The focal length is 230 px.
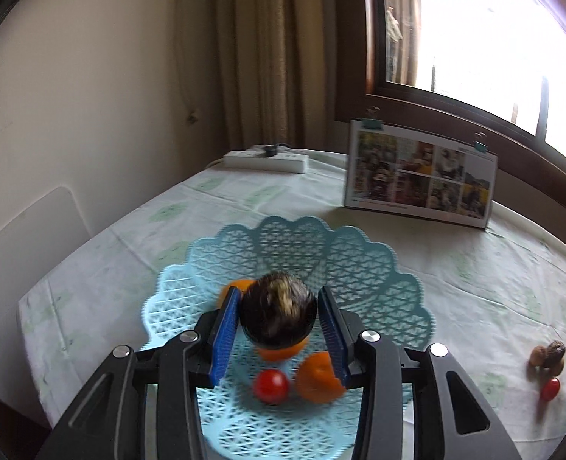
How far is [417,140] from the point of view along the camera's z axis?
0.308 metres

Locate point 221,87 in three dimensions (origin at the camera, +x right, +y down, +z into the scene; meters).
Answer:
(-0.227, -0.533, 0.731)

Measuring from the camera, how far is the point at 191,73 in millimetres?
621

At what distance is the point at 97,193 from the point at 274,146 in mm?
523

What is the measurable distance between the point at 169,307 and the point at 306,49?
0.768 m

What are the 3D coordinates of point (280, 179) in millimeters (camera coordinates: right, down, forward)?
(-5, -99, 451)

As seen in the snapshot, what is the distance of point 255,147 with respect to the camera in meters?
0.643

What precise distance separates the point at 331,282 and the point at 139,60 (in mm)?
767

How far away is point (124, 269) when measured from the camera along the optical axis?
0.253 m

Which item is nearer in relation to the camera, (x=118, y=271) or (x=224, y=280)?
(x=224, y=280)

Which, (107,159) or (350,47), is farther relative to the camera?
(350,47)

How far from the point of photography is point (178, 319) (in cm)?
17.0

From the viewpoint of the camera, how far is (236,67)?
2.173 ft

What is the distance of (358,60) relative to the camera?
0.604 m

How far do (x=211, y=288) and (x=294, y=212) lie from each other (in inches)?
7.39

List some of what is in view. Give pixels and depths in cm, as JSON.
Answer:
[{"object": "red tomato", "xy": [271, 386], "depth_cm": 13.3}, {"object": "basket", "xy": [359, 267], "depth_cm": 21.4}, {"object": "dark fruit", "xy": [278, 312], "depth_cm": 9.8}]

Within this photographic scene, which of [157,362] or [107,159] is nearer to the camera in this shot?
[157,362]

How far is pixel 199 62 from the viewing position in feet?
2.042
